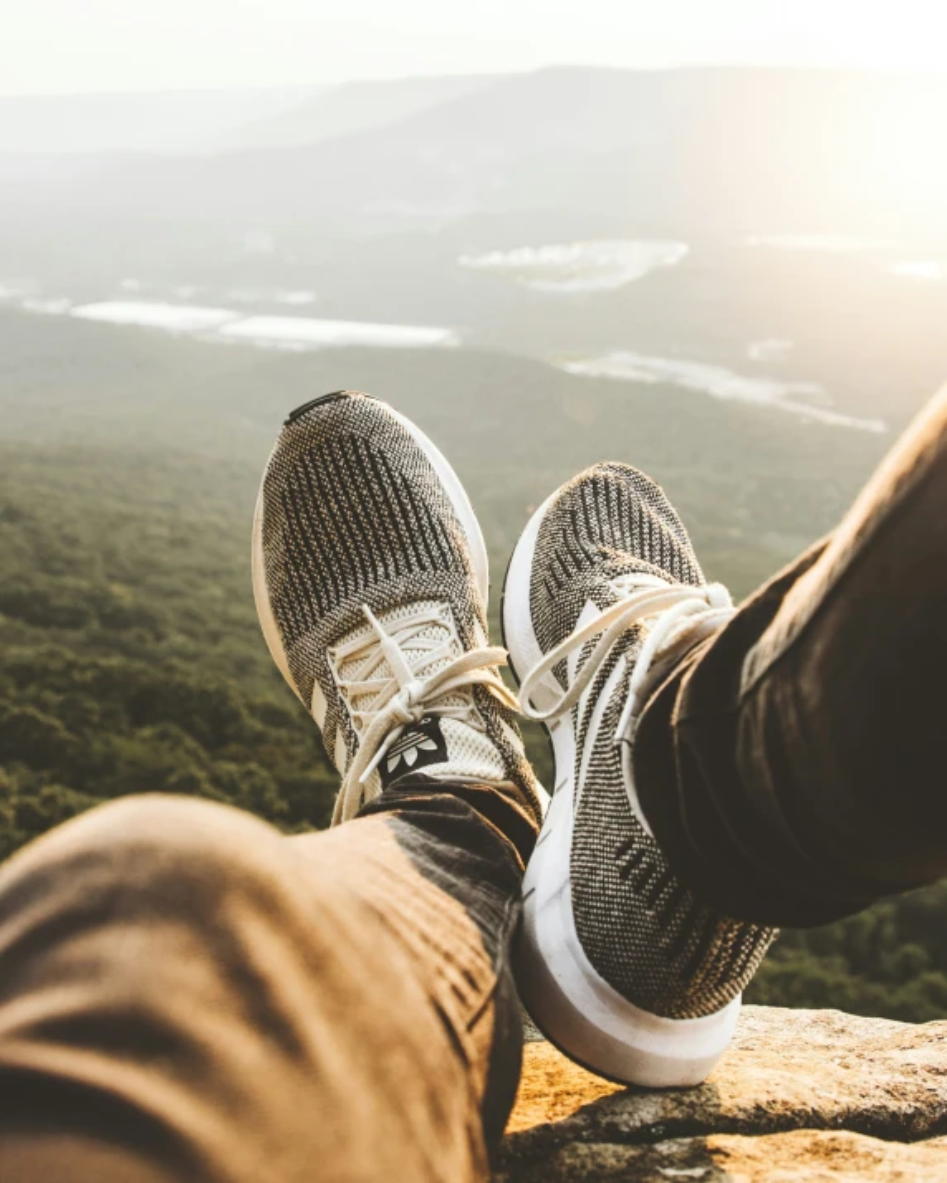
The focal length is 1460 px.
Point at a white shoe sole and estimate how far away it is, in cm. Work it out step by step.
Position in the image: (553, 915)
Edge pixels: (528, 523), (638, 1084)
Size in the image = √((638 − 528)² + (1084 − 523)²) = 572 px
True size ≈ 23.5 cm
Depth = focal length × true size ÷ size in the image = 1460 × 23.5 ÷ 572 = 60.0 cm
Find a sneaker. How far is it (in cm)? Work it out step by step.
Position in the image: (598, 831)
Edge pixels: (593, 469), (643, 1084)
Size in the image = √((643 − 593)² + (1084 − 469)²) = 617 px
True size ≈ 25.9 cm
Depth = focal length × true size ÷ size in the image = 1460 × 25.9 ÷ 617 = 61.3 cm
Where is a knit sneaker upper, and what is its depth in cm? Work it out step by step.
Position in the image: (605, 816)
Edge pixels: (585, 474), (664, 1015)
Size in the image = √((664 − 585)² + (1015 − 474)²) = 547 px
True size ≈ 23.0 cm
Depth = focal length × true size ÷ size in the image = 1460 × 23.0 ÷ 547 = 61.4 cm
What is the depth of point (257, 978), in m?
0.40
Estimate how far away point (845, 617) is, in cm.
42.4
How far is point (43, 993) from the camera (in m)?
0.39
